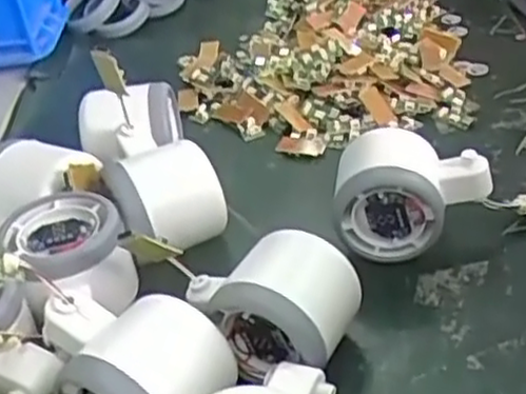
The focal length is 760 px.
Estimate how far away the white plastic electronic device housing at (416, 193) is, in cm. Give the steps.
Endpoints: (333, 192), (491, 192)
Real size ≈ 8.8 cm
Apparent size = 491 - 333 = 158 px
Depth = focal length * real size / apparent size = 760 * 8.8 / 158 = 42.3 cm
